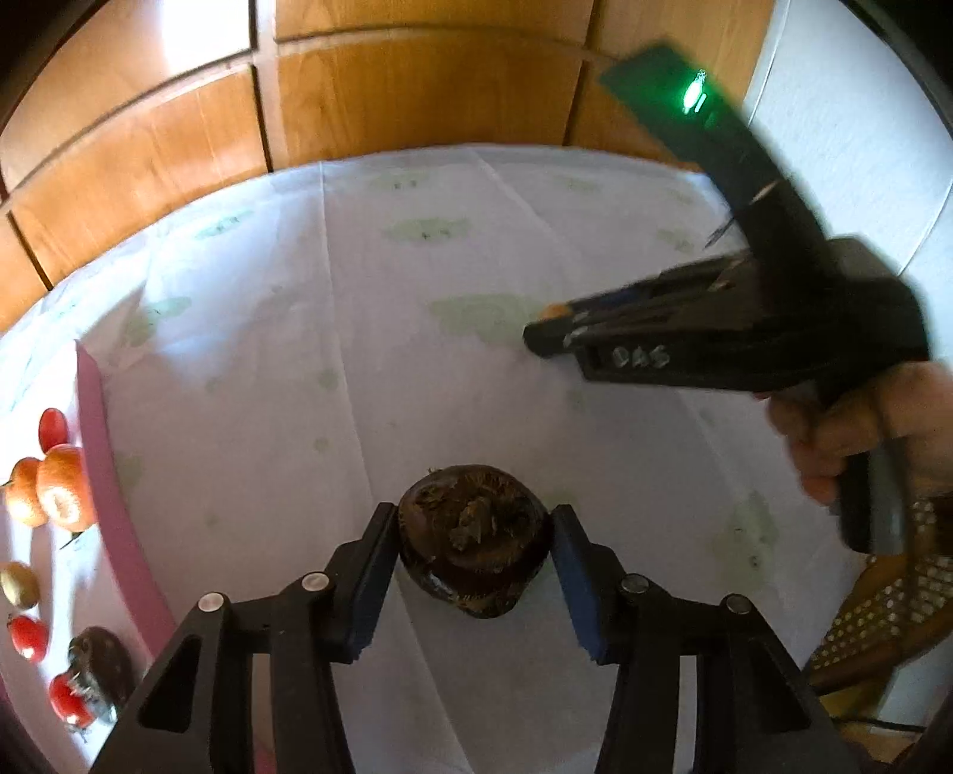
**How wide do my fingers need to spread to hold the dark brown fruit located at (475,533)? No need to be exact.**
46 millimeters

